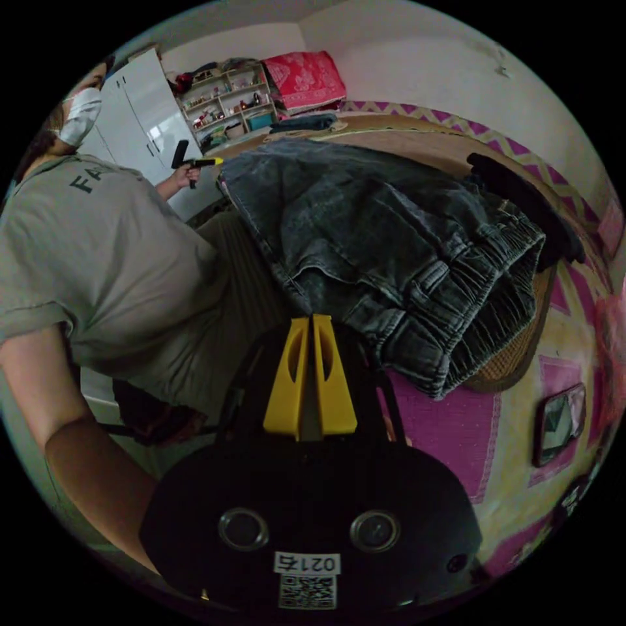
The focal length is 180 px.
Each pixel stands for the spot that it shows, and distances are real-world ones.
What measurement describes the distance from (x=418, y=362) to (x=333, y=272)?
17.4cm

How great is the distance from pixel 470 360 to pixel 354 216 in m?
0.297

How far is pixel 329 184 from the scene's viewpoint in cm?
37.1

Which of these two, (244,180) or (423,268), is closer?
(423,268)

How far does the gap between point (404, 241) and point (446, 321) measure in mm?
136

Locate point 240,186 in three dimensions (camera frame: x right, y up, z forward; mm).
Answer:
(-259, 456, 516)

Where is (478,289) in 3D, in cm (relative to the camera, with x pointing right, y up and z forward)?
(21.1, 3.7, 17.9)

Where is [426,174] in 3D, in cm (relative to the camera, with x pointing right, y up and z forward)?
(31.7, 40.8, 37.1)

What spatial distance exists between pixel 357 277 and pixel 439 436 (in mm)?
236

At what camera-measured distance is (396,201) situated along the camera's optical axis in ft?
0.901

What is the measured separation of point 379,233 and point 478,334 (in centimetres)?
21.2

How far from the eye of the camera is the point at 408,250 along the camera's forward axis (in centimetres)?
23.9

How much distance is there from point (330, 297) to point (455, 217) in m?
0.268

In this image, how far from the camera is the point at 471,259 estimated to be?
196 millimetres

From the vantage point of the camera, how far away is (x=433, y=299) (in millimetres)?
202

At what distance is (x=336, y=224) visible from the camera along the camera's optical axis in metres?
0.315

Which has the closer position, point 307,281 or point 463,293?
point 463,293

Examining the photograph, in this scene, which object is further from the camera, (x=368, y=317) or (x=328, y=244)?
(x=328, y=244)

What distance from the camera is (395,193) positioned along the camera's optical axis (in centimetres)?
28.3

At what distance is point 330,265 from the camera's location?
0.283 meters

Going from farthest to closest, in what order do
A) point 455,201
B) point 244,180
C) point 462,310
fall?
1. point 244,180
2. point 455,201
3. point 462,310

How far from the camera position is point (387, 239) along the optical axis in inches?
10.35

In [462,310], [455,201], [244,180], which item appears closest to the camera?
[462,310]
